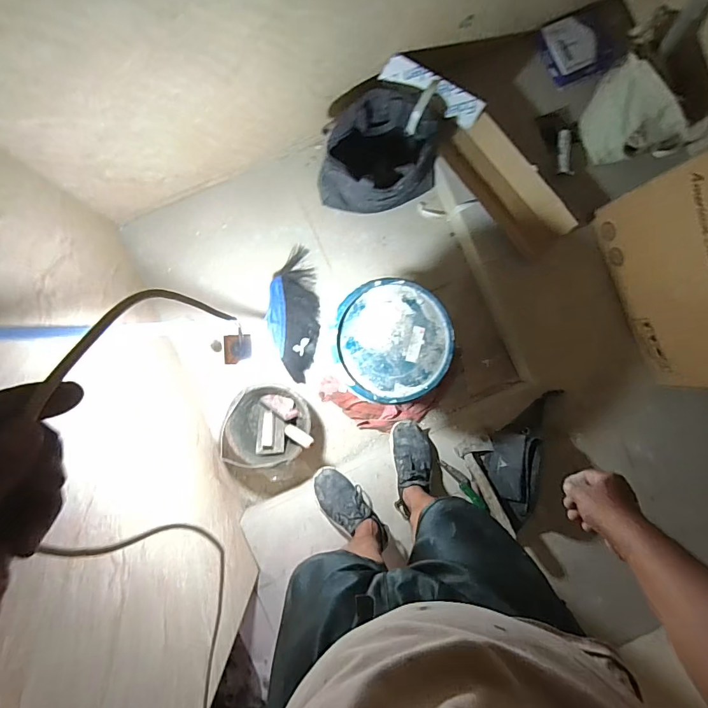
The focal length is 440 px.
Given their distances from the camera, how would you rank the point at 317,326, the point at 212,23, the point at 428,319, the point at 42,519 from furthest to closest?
the point at 317,326 → the point at 428,319 → the point at 212,23 → the point at 42,519

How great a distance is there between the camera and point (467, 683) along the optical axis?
0.928 feet

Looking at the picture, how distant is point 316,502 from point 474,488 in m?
0.465

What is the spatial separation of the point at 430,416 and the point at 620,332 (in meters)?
0.615

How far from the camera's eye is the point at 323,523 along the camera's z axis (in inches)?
49.91

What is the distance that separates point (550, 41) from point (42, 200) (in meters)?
1.477

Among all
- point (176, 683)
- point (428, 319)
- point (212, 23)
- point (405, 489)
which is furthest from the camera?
point (405, 489)

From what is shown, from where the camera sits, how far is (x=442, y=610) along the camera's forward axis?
37.4cm

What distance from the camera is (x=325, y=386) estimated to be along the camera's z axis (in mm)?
1403

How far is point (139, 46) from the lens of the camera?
33.04 inches

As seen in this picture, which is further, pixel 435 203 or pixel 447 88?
pixel 435 203

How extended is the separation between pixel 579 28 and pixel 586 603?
1.709 m

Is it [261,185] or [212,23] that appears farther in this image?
[261,185]

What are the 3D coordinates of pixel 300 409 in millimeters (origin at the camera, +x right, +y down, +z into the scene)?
(-159, 162, 1291)

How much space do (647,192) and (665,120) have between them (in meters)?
0.285

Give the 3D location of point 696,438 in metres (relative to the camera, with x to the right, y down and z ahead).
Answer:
(1.043, 0.257, 1.332)

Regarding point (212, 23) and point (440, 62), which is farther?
point (440, 62)

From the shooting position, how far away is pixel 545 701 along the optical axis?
280 millimetres

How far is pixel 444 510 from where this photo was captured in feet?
2.721

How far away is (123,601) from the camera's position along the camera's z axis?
0.666 meters

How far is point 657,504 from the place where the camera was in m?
1.390

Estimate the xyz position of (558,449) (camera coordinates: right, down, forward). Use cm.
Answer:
(62.6, 29.2, 134.3)

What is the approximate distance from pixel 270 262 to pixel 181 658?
1.060 metres
